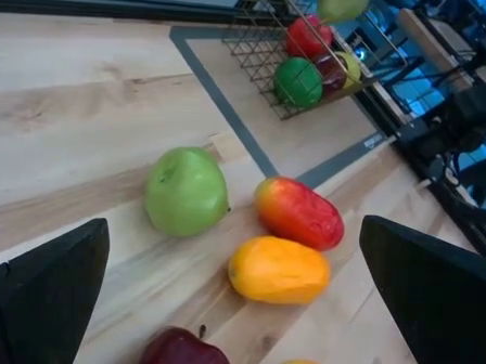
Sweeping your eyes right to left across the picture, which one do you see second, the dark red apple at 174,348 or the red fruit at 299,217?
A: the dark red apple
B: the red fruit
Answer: A
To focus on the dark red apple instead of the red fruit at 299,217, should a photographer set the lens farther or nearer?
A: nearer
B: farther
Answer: A
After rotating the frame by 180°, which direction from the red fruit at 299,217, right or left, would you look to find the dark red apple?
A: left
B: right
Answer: B
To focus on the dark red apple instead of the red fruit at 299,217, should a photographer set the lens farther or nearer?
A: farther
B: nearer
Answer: B
